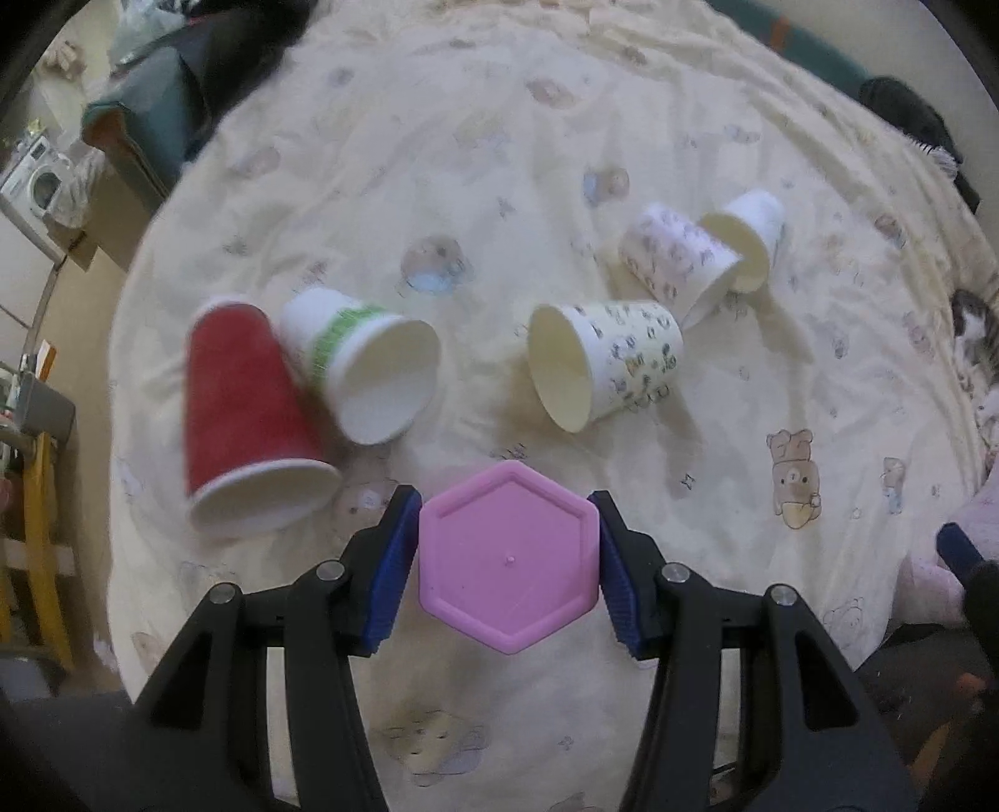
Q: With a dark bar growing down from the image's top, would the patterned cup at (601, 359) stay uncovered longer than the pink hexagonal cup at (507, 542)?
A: no
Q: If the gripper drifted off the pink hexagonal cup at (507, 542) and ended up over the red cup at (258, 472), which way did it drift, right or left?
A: left
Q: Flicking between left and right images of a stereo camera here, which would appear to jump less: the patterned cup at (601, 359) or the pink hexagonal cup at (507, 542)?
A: the patterned cup
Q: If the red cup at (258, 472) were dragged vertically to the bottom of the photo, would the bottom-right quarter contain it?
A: no
